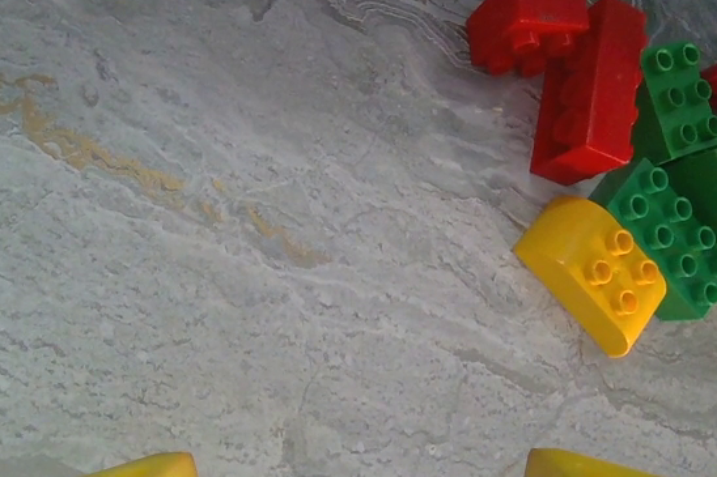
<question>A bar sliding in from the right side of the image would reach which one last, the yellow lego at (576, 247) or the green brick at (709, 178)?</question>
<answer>the yellow lego</answer>
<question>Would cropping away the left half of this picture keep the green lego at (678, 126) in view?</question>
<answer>yes</answer>
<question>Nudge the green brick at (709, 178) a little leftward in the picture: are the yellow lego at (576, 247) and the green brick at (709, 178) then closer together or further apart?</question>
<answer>closer together</answer>
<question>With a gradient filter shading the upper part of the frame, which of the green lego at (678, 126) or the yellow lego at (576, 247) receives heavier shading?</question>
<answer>the green lego</answer>
